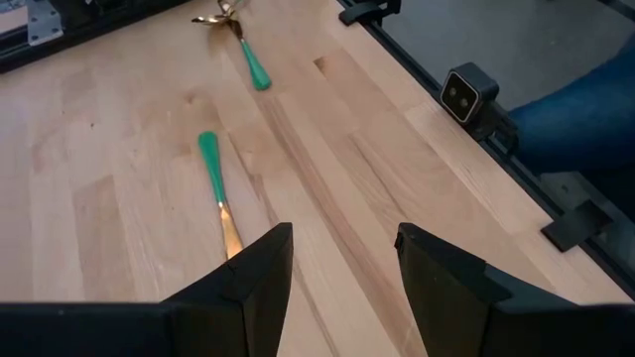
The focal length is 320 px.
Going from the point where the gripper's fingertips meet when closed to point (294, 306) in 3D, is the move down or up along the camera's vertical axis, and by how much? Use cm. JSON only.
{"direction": "down", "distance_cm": 8.9}

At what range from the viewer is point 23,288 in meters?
0.312

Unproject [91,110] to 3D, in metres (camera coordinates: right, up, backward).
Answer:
(-0.307, 0.097, -0.429)

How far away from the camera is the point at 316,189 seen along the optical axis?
333 mm

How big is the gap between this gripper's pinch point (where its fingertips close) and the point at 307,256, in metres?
0.198

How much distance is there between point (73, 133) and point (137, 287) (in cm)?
24.4

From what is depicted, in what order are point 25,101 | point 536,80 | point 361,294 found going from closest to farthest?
point 361,294, point 25,101, point 536,80

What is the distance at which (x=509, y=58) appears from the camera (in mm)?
1652

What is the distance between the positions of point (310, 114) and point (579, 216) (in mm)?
286

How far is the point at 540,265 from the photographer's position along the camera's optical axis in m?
0.275

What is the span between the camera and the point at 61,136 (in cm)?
41.0

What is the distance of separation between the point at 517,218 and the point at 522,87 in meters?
1.561

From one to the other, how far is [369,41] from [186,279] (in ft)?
1.227

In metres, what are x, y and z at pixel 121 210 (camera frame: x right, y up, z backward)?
(-0.215, -0.030, -0.345)

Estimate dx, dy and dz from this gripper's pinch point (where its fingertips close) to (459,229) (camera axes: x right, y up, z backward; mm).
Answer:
(120, -25, -188)

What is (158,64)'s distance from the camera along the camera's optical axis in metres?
0.461

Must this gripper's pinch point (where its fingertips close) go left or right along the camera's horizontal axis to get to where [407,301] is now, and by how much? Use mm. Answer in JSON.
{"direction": "right", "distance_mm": 64}

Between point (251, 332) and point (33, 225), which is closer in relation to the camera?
point (251, 332)

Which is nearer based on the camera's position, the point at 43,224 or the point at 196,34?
the point at 43,224

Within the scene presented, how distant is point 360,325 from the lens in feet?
0.873

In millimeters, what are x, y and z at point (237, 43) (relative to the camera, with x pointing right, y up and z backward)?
(-120, 204, -468)

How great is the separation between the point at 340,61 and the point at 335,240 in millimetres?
247

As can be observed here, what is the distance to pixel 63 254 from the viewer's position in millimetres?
326

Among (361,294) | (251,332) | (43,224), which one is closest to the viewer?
(251,332)

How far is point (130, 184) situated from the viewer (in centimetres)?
36.1

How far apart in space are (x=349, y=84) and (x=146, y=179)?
0.266 m

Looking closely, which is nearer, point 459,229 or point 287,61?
point 459,229
